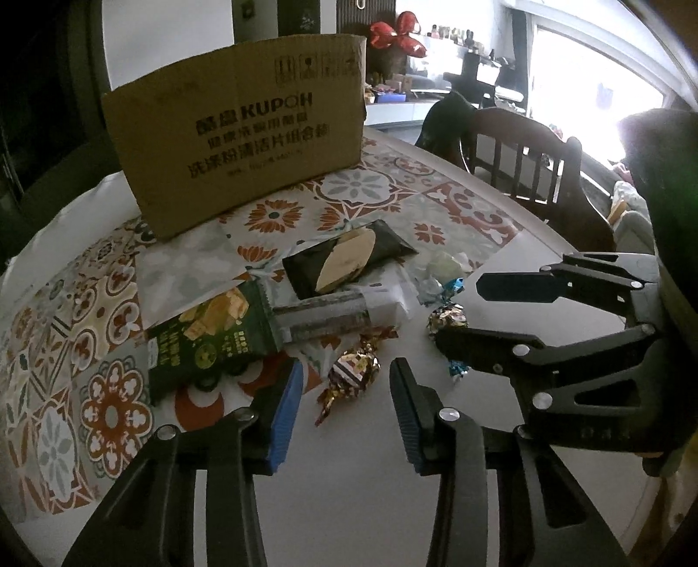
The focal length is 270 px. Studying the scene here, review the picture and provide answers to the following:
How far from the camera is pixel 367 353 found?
0.424 feet

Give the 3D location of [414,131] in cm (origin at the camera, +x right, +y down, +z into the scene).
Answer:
(67.7, -163.8, 224.0)

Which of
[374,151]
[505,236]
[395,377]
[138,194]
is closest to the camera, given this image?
[395,377]

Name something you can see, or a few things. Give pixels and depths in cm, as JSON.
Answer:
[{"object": "silver-white packet", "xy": [332, 312], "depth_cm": 14.4}, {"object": "green snack packet", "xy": [205, 332], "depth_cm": 12.9}, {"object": "wooden chair", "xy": [524, 162], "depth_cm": 42.3}, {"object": "tall cardboard box", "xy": [236, 131], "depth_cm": 17.2}, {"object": "black packet", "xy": [349, 262], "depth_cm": 17.3}, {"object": "red-and-gold wrapper", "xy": [354, 375], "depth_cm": 12.0}]

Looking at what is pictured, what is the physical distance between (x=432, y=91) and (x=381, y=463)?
3.377 metres

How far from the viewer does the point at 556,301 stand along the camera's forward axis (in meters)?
0.169

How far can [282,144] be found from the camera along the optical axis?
0.206m

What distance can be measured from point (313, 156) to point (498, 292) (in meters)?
0.204

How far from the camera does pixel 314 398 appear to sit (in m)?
0.130

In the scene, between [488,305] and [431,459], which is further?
[488,305]

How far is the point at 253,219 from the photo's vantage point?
0.721 ft

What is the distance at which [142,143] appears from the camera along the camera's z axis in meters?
0.130

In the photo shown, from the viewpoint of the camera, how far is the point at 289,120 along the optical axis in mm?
192

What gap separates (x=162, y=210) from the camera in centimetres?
17.9

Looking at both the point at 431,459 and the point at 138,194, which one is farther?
the point at 138,194

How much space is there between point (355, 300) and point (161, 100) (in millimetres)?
197

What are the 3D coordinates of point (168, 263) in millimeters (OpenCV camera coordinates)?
(-149, -28, 188)

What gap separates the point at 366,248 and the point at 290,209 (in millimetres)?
92
